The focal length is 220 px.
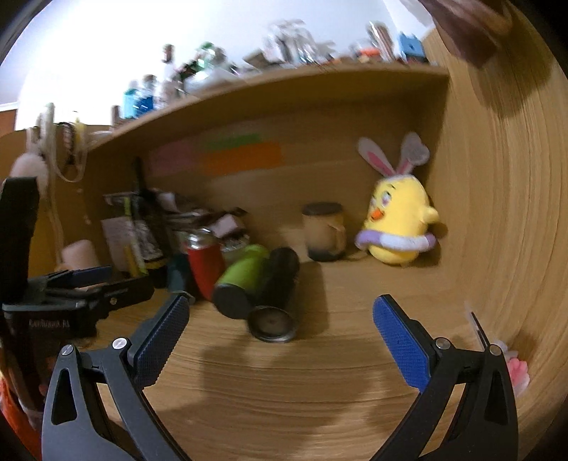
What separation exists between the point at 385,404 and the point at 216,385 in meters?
0.186

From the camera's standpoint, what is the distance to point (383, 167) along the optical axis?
429mm

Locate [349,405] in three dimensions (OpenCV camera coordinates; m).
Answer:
(0.068, 0.169, 0.160)

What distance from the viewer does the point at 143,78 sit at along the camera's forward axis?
1.019 feet

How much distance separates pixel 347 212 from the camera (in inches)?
20.39

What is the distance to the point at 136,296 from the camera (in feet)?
0.428

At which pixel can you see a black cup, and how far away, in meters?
(276, 284), 0.306 meters

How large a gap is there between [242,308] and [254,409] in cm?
16.3

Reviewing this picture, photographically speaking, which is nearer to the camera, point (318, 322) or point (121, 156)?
point (318, 322)

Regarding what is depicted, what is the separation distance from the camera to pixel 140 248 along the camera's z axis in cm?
40.9

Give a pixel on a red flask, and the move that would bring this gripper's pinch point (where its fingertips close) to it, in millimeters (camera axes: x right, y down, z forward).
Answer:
(203, 262), offset (-130, 10, 225)

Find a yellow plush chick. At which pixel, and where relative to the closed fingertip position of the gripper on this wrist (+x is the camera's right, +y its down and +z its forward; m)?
(398, 227), offset (0.211, -0.051, 0.224)

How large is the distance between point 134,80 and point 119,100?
241 millimetres

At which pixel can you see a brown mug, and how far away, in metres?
(325, 232), 0.443 metres

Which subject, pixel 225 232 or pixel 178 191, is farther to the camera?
pixel 178 191

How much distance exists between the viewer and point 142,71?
0.463 m

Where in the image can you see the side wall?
(504, 213)

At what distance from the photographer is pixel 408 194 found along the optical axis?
0.349 metres

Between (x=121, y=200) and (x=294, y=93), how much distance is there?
0.468 m

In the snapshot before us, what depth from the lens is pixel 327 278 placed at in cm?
41.4

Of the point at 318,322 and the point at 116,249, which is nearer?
the point at 318,322

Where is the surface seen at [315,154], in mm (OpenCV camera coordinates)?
(82, -190, 484)

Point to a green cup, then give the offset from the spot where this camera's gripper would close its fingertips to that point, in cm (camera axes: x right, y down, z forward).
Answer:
[241,280], offset (-6.0, 3.2, 19.7)
